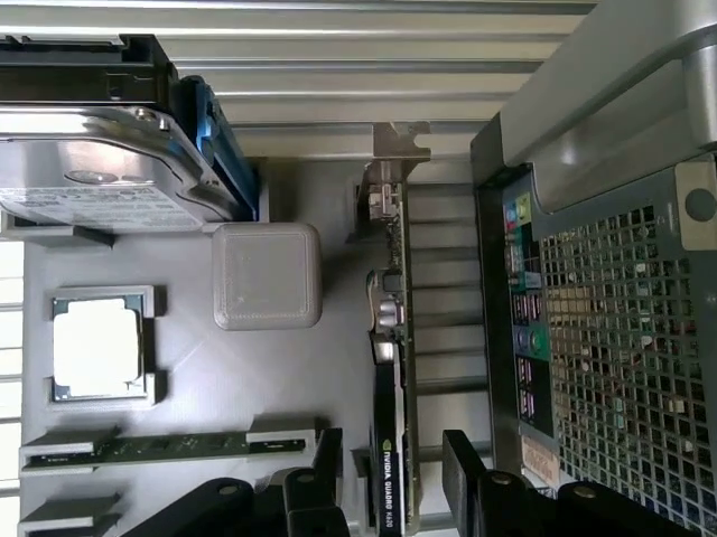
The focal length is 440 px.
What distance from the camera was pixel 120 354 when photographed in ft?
0.77

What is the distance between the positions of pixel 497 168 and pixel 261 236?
15.4 cm

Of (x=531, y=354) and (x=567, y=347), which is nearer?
(x=567, y=347)

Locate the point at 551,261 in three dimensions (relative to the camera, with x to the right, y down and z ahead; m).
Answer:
(0.091, -0.006, 0.205)

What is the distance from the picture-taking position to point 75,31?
0.870 ft

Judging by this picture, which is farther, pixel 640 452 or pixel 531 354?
pixel 531 354

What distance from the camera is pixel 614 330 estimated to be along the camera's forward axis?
6.44 inches

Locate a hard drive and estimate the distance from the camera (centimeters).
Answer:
(90, 168), 13.6 centimeters

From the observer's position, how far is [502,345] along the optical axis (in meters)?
0.25

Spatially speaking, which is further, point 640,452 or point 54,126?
point 640,452

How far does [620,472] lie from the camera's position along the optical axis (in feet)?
0.54

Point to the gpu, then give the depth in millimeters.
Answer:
(385, 368), 183 millimeters

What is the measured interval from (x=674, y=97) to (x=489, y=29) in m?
0.19

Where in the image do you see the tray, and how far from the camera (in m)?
(202,368), 0.250 m

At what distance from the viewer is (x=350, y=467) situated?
0.825ft

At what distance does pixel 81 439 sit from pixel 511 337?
23.7 centimetres

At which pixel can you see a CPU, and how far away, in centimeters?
(99, 346), 23.3 centimeters

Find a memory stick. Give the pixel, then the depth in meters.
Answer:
(157, 449), 0.227 meters

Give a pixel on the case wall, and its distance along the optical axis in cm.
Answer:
(629,337), 15.5 cm

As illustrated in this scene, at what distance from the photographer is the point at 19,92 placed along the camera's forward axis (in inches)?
4.15

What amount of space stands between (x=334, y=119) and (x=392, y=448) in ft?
0.63

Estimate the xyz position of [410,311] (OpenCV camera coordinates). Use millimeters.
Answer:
(23, 17, 195)

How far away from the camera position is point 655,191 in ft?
0.45
